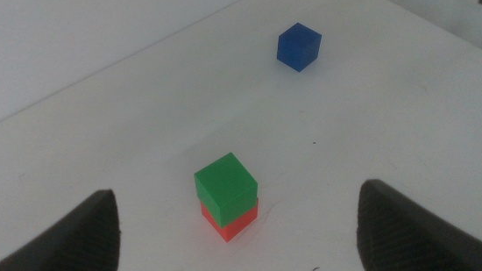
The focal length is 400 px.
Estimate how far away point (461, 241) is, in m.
0.081
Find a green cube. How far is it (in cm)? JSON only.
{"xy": [224, 185], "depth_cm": 41.9}
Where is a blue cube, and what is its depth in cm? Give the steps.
Location: (300, 47)
Edge pixels: (278, 36), (316, 56)
Size in pixels = √((316 - 278)² + (56 - 36)²) = 43 px
Real size ≈ 7.4 cm
Depth = focal length × real size / size in pixels = 400 × 7.4 / 43 = 68.8 cm
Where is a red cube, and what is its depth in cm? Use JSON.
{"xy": [230, 231], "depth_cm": 46.4}
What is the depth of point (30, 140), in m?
0.606
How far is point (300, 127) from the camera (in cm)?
59.1
